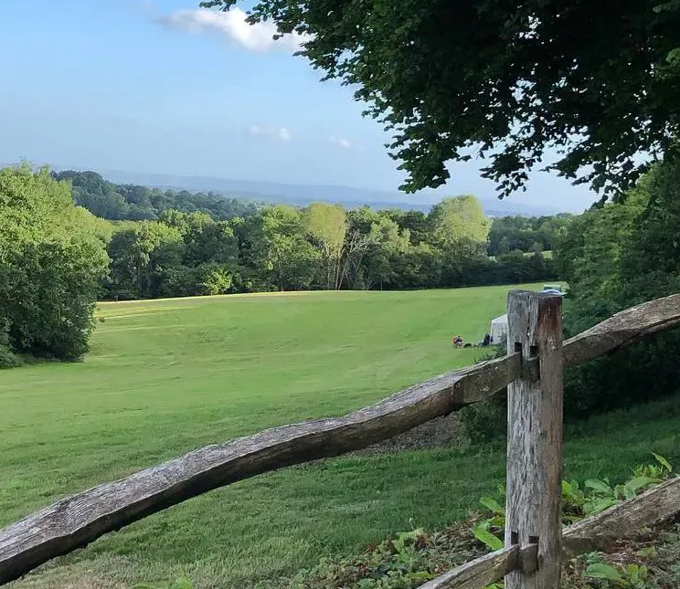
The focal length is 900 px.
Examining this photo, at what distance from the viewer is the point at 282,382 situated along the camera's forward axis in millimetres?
31986

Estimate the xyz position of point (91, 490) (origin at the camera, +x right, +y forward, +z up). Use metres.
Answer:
(-0.66, 2.31, -0.52)

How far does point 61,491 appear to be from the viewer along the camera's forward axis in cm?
1093

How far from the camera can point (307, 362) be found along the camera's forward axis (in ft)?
135

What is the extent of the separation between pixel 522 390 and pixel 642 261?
14318mm

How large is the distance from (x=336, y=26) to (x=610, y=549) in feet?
25.5

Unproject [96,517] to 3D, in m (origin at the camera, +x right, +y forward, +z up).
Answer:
(-0.61, 2.19, -0.56)

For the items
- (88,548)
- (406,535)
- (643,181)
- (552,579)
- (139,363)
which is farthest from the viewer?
(139,363)

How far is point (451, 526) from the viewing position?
667 cm

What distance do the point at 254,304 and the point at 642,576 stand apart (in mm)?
70347

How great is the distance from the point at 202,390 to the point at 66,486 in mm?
17348

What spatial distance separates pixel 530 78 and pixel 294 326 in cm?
5143

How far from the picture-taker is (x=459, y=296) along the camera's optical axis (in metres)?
79.0

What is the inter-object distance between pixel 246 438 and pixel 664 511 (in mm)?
2271

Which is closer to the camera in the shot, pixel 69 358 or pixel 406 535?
pixel 406 535

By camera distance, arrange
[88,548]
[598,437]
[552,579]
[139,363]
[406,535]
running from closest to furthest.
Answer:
[552,579], [406,535], [88,548], [598,437], [139,363]

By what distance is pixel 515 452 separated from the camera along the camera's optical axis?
3.33m

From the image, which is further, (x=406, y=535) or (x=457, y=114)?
(x=457, y=114)

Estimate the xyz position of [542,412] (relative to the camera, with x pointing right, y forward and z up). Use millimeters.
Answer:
(703, 3271, -417)

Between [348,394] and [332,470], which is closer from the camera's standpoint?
[332,470]

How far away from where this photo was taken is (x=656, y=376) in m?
12.0

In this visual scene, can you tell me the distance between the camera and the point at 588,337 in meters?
3.48

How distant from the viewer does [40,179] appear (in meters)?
69.7
